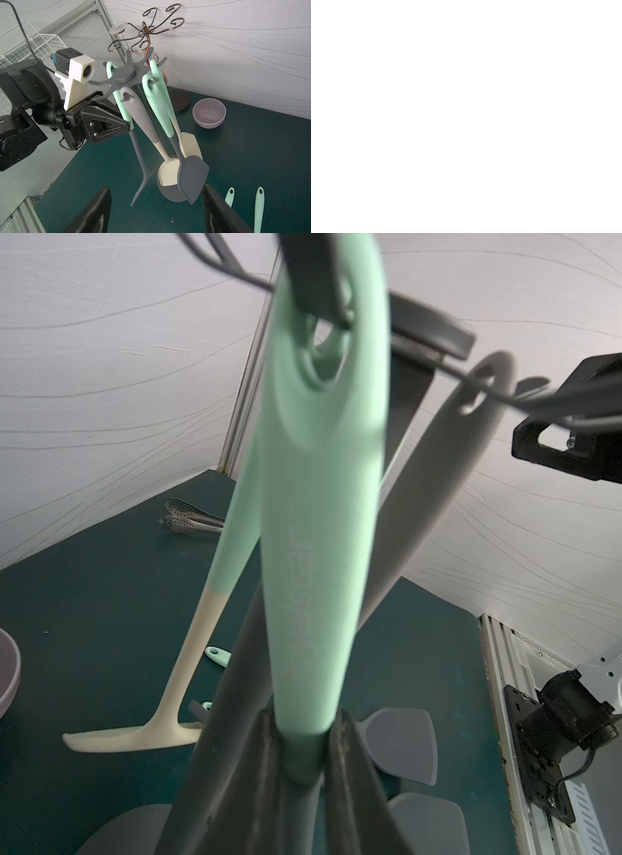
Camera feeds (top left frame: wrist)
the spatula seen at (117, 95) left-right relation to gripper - Left
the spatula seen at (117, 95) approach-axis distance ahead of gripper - 12.7 centimeters
